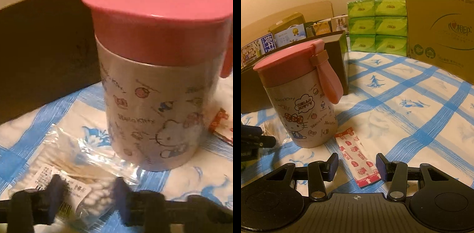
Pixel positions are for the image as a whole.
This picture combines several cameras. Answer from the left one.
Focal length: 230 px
**The point at (29, 129) vs the point at (71, 215), which is nearer the lens?**
the point at (71, 215)

**From the camera's point of view, is the Hello Kitty cup at (160, 74) or the point at (110, 218) farther away?**
the point at (110, 218)

**For my depth test, please say which of the point at (78, 112) and the point at (182, 12) is the farther object.**
the point at (78, 112)

**Please tell me whether the point at (90, 213) or the point at (71, 20) is farther from the camera.**
the point at (71, 20)

**Now find how far the Hello Kitty cup at (160, 74) is from the point at (182, 12). (Unit: centimetres)**
3.5 cm

